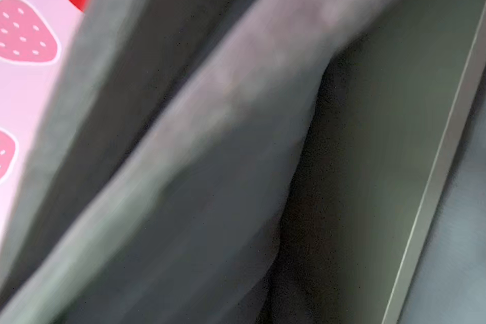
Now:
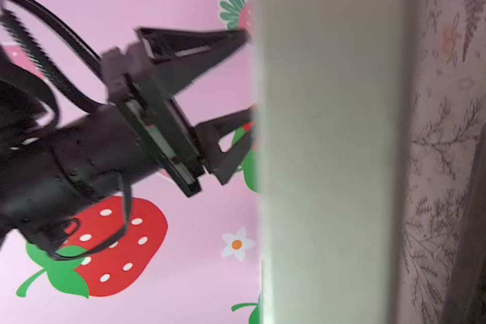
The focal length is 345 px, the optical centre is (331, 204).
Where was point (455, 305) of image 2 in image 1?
out of view
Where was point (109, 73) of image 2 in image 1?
moved
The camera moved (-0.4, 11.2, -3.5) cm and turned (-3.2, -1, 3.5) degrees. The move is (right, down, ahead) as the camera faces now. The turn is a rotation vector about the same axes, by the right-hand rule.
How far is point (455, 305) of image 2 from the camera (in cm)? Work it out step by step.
Same point in image 1: out of view, so can't triangulate
Depth ≈ 19.3 cm
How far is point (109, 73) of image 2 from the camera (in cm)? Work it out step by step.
Same point in image 1: it moved, so can't triangulate
Depth ≈ 21.2 cm
